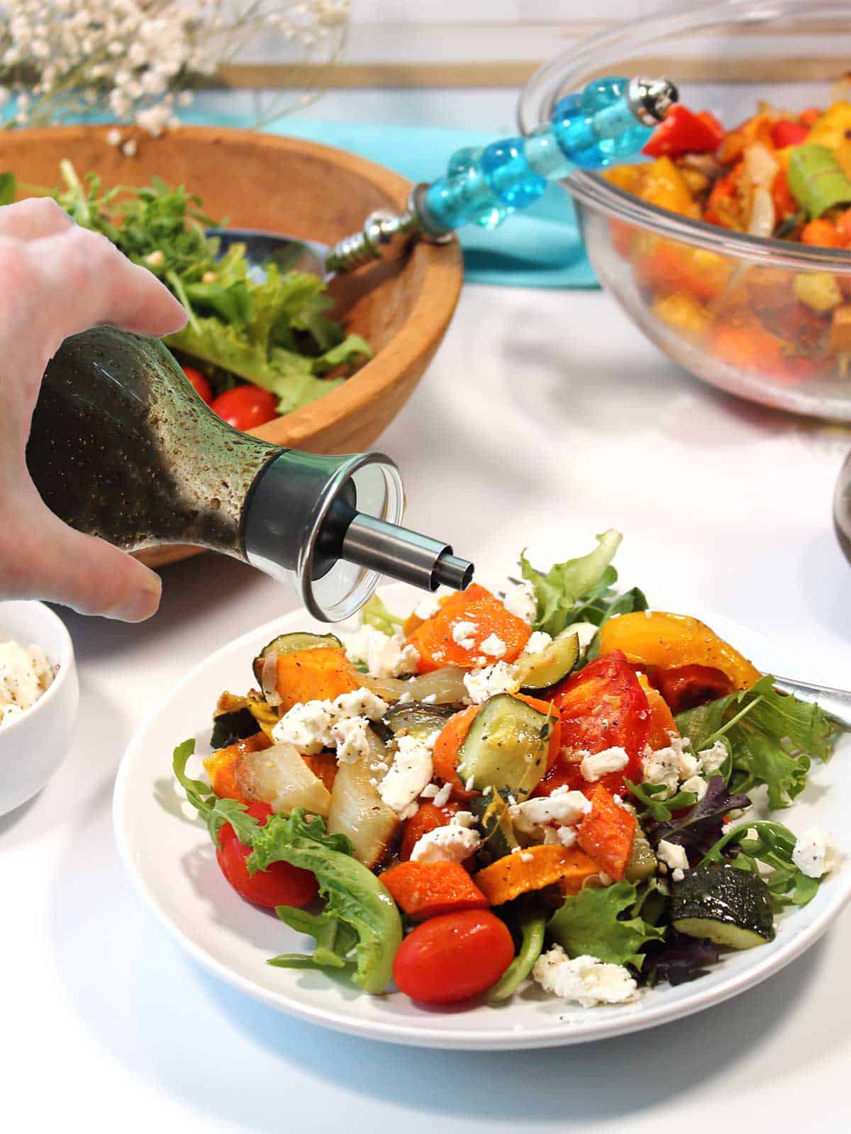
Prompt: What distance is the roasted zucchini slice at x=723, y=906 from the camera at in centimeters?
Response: 54.4

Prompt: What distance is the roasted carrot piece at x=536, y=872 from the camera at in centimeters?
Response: 56.1

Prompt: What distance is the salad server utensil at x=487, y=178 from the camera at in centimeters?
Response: 86.0

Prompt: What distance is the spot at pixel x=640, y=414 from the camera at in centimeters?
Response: 91.9

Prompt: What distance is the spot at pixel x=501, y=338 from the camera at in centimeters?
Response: 100.4

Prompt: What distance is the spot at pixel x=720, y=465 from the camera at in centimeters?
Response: 87.2

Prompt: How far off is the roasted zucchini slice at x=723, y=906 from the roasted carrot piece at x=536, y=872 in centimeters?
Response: 5.7

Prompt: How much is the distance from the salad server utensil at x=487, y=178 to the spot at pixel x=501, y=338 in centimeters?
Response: 15.5

